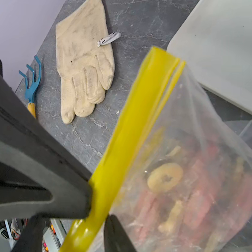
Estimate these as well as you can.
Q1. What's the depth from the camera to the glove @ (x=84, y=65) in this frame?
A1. 15.3 inches

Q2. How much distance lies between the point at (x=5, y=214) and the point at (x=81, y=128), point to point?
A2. 11.4 inches

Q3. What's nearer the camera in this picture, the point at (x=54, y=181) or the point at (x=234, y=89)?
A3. The point at (x=54, y=181)

